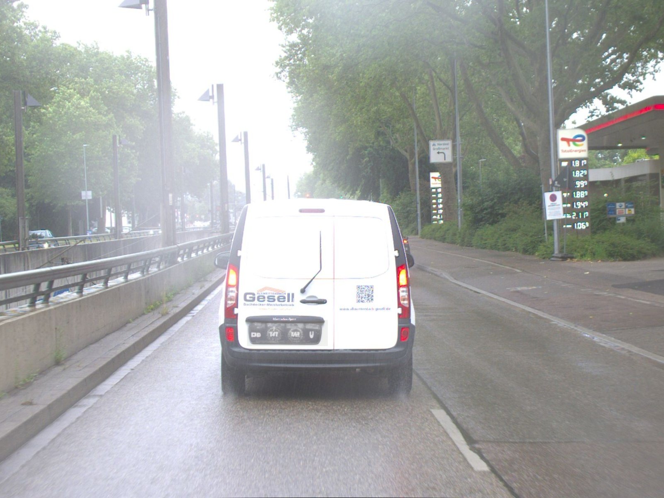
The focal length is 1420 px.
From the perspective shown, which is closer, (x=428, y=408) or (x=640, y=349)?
(x=428, y=408)

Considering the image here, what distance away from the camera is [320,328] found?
1196cm

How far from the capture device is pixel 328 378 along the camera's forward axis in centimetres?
1192

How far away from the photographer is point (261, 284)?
12.0 m

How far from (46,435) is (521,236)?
4501cm

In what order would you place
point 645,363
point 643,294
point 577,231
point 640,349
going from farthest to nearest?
point 577,231
point 643,294
point 640,349
point 645,363

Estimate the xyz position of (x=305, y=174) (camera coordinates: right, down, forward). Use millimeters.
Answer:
(-226, -620, 11970)

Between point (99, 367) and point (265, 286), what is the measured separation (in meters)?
3.40

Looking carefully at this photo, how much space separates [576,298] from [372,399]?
1567 centimetres

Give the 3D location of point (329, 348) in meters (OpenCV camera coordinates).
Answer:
(-0.02, 0.83, 11.92)

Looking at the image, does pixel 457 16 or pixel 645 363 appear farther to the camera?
pixel 457 16

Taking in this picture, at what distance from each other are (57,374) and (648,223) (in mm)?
38668

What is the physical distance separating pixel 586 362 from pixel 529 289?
15121mm

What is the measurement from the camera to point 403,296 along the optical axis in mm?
12028

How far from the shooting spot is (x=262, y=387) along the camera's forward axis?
12178mm

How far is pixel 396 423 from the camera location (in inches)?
463

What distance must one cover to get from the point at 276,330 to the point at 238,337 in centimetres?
33

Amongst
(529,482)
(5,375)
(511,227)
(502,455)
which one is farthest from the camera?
(511,227)

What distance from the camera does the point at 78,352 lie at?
48.5ft

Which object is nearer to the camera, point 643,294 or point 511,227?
point 643,294

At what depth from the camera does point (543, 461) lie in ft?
31.9

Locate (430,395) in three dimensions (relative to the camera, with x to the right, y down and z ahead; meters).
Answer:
(0.92, 1.36, 13.36)

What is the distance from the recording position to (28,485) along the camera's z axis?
863 cm
